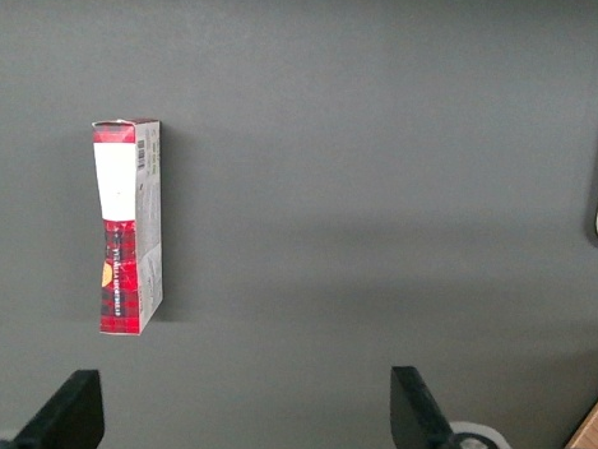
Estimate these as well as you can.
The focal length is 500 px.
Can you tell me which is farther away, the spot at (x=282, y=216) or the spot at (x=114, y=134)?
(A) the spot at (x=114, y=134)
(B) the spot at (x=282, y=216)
B
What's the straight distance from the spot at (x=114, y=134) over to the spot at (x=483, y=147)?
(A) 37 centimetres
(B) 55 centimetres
A
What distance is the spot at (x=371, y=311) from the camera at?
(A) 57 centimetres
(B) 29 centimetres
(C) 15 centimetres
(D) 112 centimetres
A
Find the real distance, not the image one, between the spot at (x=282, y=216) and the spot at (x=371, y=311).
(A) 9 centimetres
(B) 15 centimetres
B
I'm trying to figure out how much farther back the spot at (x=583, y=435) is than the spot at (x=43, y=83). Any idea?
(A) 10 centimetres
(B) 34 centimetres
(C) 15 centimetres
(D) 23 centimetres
A
